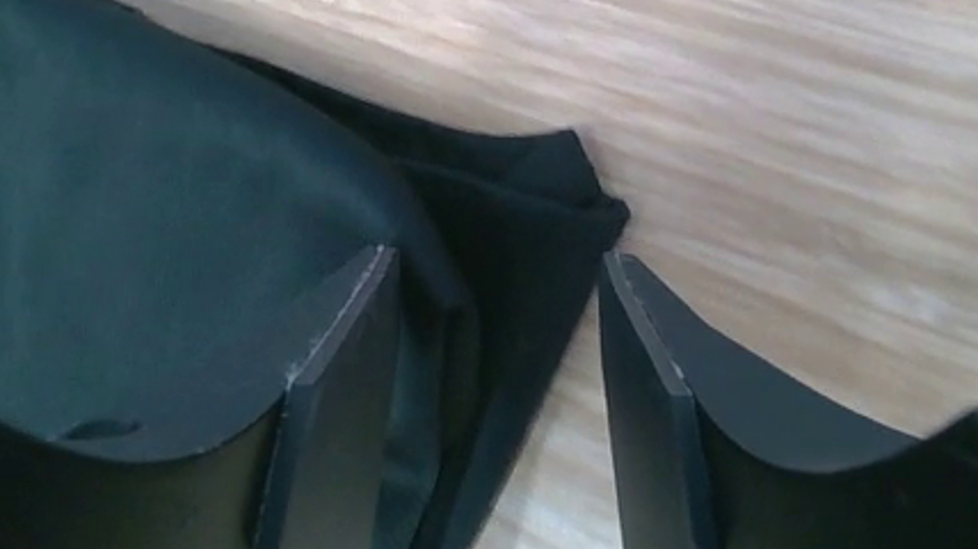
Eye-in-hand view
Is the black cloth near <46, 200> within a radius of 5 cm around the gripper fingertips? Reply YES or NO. NO.
